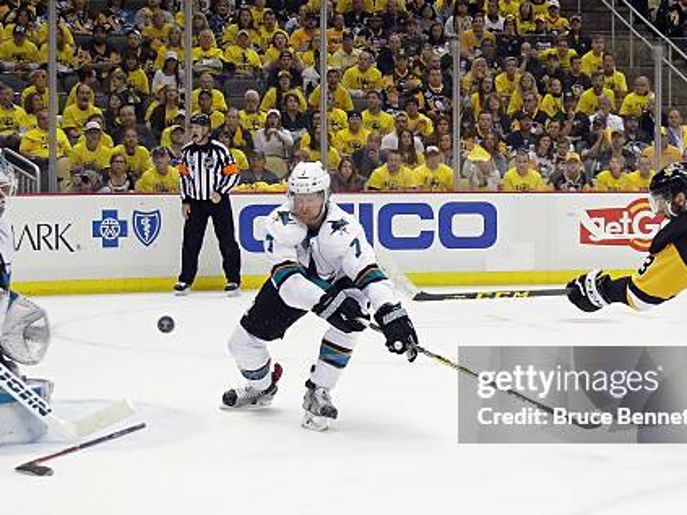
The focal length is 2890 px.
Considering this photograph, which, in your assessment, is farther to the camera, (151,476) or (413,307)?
(413,307)

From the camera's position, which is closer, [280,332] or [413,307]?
[280,332]

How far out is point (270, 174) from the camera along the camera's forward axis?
21293 mm

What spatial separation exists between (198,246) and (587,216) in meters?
3.62

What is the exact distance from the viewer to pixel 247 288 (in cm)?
2138

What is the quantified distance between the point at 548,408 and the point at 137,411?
1.69m

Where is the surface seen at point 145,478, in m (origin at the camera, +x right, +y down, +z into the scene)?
(-0.59, 0.65, 8.55)

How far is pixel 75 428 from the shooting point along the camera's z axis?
944 centimetres

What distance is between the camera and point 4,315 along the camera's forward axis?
934 cm

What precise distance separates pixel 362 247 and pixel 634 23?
1867 centimetres

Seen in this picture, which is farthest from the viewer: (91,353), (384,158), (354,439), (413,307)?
(384,158)

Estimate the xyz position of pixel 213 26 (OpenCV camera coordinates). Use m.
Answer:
(-0.98, -1.74, 21.84)

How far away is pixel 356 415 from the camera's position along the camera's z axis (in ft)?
35.5

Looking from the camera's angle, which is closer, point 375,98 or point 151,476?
point 151,476

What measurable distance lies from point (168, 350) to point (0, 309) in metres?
5.20

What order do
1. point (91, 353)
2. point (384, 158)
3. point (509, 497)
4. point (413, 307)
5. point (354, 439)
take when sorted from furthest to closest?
point (384, 158), point (413, 307), point (91, 353), point (354, 439), point (509, 497)

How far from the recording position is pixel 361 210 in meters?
21.6

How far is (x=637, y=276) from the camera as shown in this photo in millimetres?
9546

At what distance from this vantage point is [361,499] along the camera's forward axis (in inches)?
320

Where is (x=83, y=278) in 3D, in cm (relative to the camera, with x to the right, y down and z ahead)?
(-183, 15, 2036)

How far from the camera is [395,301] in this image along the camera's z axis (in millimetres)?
9865

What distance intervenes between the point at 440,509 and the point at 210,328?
843 centimetres

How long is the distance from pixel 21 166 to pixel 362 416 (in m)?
9.48
